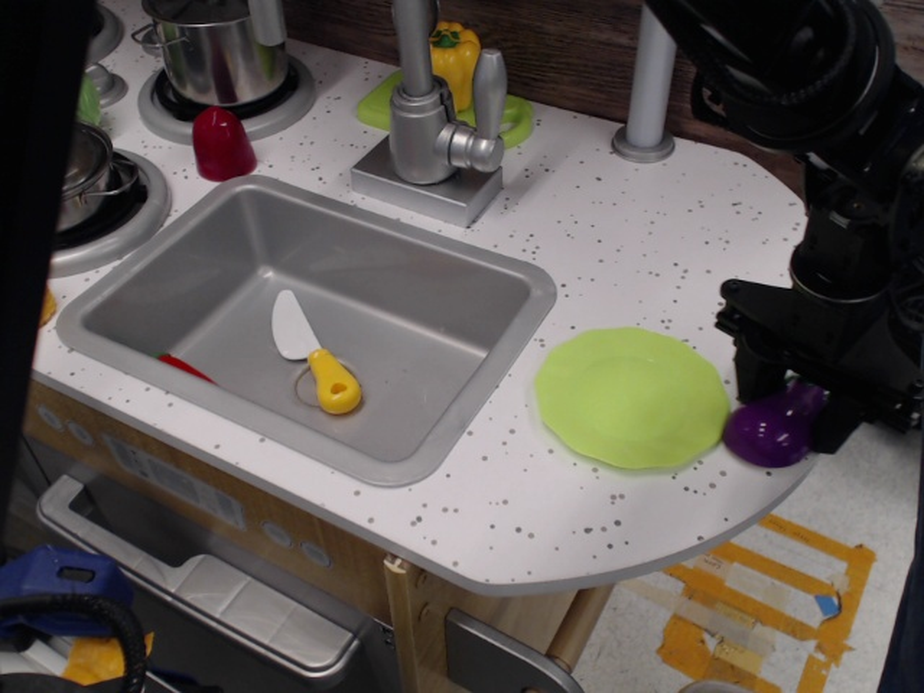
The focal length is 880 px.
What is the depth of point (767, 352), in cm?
42.9
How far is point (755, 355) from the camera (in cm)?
42.4
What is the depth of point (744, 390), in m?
0.45
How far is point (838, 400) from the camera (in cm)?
40.0
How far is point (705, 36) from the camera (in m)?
0.22
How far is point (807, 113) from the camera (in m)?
0.26
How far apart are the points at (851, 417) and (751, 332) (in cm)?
6.0
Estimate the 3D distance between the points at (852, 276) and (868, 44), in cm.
12.3
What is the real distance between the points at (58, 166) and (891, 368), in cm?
35.6
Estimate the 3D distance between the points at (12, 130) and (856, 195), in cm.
31.1
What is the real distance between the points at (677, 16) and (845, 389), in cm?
25.4
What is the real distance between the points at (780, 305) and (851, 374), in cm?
4.5
